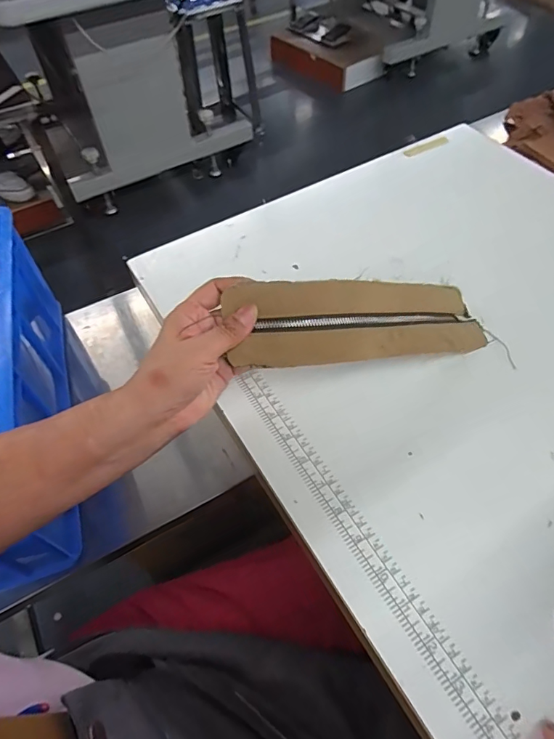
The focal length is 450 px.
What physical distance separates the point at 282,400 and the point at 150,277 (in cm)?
23.3

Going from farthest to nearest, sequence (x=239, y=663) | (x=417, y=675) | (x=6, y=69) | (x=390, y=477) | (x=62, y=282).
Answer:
(x=62, y=282)
(x=6, y=69)
(x=239, y=663)
(x=390, y=477)
(x=417, y=675)

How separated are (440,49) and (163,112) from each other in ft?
5.016

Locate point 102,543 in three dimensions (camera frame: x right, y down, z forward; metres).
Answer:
(-0.234, 0.234, 0.605)

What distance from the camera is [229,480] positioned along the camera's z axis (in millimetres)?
648

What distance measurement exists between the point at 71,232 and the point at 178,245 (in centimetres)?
132.6

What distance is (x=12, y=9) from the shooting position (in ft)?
3.647

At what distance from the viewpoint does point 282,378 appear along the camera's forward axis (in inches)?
16.82

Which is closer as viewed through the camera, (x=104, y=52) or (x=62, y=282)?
(x=104, y=52)

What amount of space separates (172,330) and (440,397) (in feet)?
0.782

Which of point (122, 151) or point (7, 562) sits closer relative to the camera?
point (7, 562)

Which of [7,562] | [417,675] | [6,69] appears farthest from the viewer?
[6,69]

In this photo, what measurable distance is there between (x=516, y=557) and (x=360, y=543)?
0.364ft

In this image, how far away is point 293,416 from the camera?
1.316 ft

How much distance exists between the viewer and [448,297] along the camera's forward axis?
448 mm

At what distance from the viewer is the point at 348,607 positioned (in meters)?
0.314

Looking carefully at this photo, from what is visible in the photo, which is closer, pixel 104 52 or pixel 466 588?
pixel 466 588

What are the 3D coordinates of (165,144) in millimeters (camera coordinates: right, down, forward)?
(-433, -866, 1780)

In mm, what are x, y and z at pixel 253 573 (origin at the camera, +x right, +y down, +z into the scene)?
(-26, 226, 497)

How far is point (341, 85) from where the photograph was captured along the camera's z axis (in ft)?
7.666

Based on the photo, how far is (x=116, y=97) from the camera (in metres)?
1.579

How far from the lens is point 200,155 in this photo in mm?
1879

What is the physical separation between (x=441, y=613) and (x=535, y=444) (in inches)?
6.35
